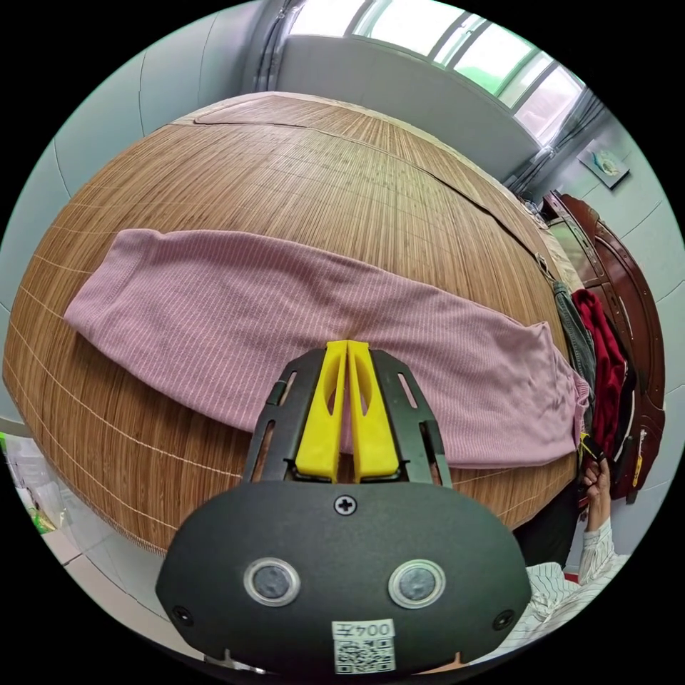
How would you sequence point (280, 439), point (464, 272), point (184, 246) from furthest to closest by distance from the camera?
point (464, 272) → point (184, 246) → point (280, 439)

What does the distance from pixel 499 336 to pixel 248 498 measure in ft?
1.049

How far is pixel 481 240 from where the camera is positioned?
0.369 meters

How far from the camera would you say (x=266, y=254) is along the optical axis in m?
0.178

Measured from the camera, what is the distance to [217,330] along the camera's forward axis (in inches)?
6.08

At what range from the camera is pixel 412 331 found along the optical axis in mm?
198

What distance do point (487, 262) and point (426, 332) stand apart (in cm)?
31.2

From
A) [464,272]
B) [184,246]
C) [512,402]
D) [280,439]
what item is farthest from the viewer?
[464,272]

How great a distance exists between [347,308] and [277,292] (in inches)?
2.65

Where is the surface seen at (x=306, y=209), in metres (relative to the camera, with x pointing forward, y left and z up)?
(0.230, 0.051, 0.187)

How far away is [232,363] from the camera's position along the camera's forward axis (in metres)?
0.150

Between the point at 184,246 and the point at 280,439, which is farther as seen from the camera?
the point at 184,246

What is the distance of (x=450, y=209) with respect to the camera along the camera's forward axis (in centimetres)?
36.4

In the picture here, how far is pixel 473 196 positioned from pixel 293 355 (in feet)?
2.485

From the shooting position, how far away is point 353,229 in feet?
0.792

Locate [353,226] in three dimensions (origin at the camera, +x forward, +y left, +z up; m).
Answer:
(0.243, -0.013, 0.165)

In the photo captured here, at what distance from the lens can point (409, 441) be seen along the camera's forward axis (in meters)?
0.069

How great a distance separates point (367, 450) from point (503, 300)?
421 millimetres

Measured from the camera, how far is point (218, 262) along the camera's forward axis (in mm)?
170

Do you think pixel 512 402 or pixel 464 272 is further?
pixel 464 272

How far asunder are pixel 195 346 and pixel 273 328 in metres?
0.071

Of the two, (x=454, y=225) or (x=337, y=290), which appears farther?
(x=454, y=225)

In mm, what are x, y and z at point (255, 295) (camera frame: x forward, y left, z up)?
(171, 82, 49)
